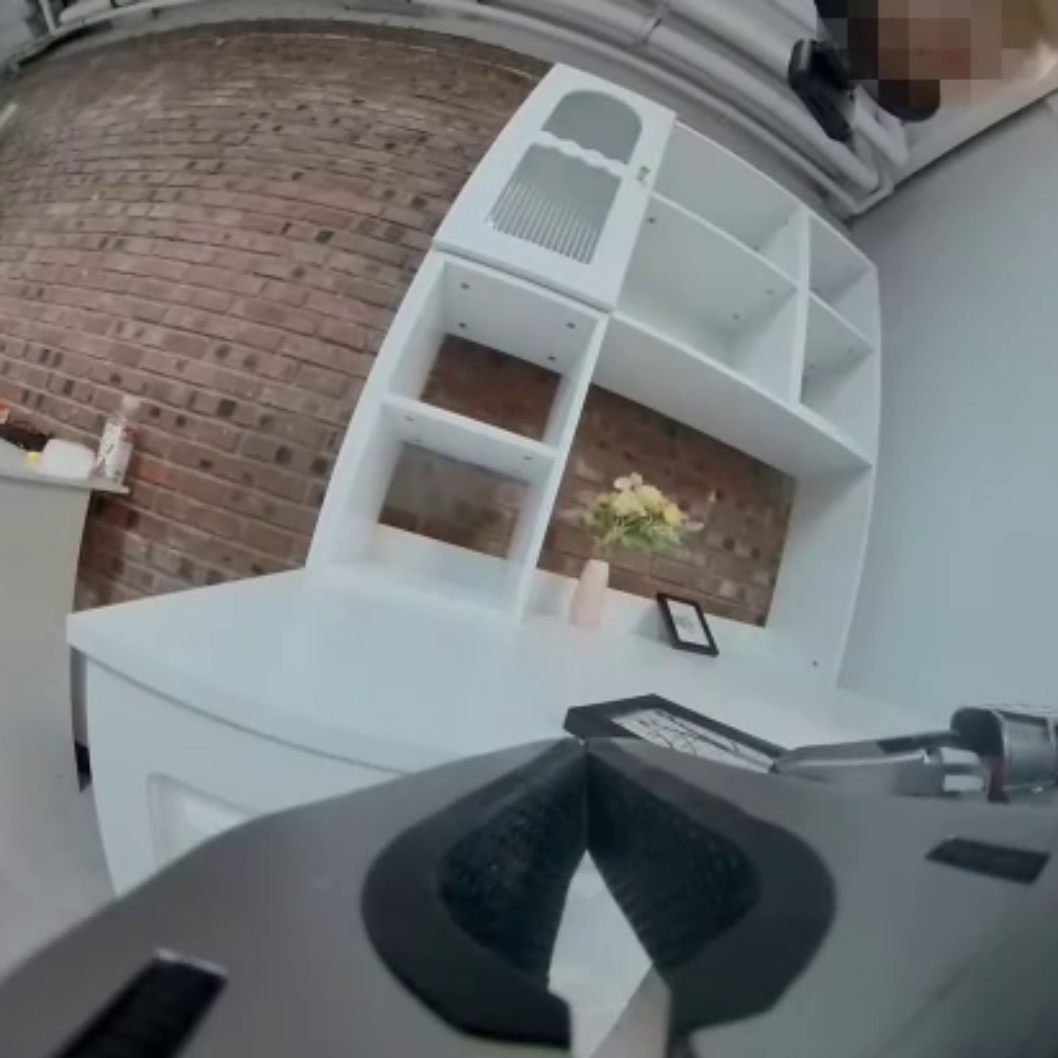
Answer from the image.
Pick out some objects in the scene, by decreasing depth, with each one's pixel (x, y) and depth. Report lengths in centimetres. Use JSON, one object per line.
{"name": "small potted plant", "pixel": [635, 514], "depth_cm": 69.0}
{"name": "pink vase", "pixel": [591, 589], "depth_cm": 67.8}
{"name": "white shelf cabinet", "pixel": [604, 240], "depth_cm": 53.4}
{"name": "black picture frame", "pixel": [597, 720], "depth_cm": 22.5}

